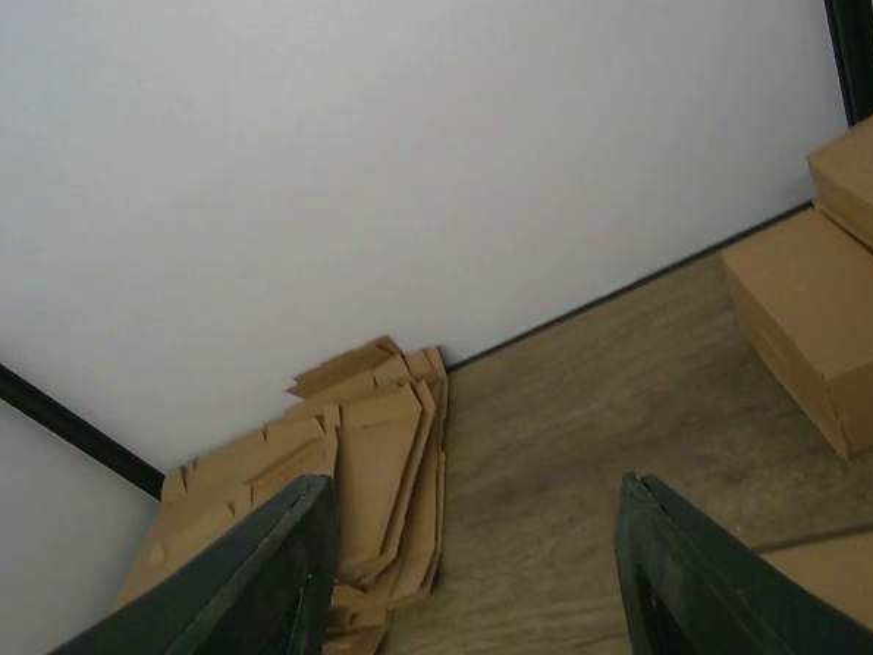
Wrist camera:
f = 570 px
How far does the arm still need to advance before the fingertips are even with the box seen at (845, 335)? Use inches. Round it.

~12 inches.

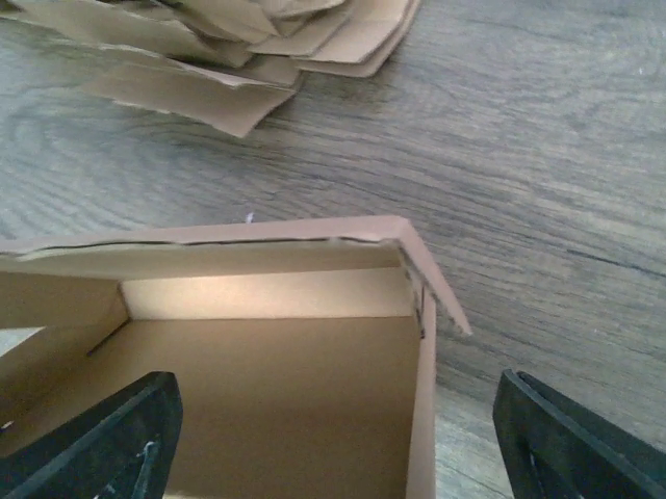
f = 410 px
How far does the arm still need to advance before the fingertips are even with the corrugated brown paper box seen at (292, 327)? Use inches. Round it.

~5 inches.

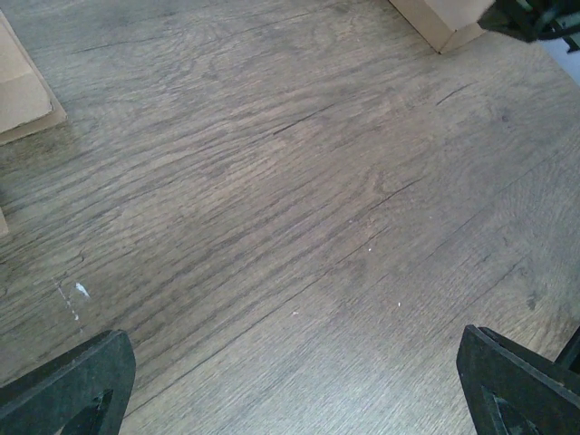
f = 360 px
How far does the arm still need to advance before the fingertips are even with the corrugated brown paper box seen at (446, 23)? Use inches. Round it.

~15 inches.

